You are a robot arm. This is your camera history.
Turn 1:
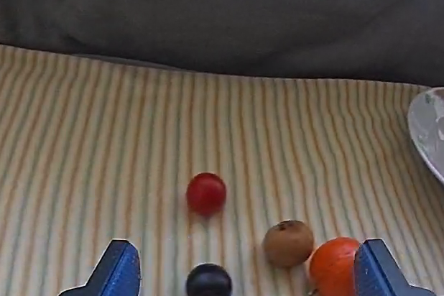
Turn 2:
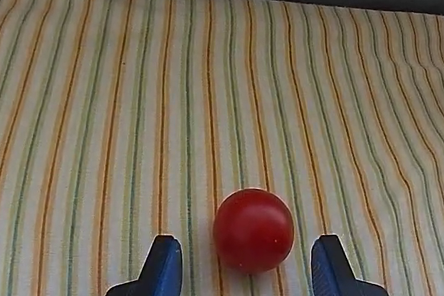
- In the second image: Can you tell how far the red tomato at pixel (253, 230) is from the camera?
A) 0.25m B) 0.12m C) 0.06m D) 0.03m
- B) 0.12m
